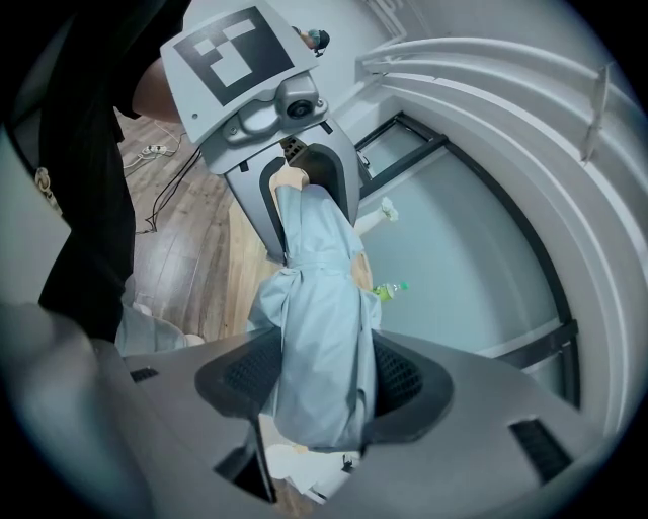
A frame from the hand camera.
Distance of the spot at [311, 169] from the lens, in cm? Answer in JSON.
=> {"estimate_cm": 15.3}
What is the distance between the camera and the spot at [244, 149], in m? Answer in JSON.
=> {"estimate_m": 0.092}
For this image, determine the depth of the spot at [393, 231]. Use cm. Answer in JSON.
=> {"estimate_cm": 123.7}
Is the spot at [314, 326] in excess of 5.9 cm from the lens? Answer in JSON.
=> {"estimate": true}
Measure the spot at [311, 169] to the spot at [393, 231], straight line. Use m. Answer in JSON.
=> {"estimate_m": 1.236}
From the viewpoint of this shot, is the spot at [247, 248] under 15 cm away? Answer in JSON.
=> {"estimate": false}
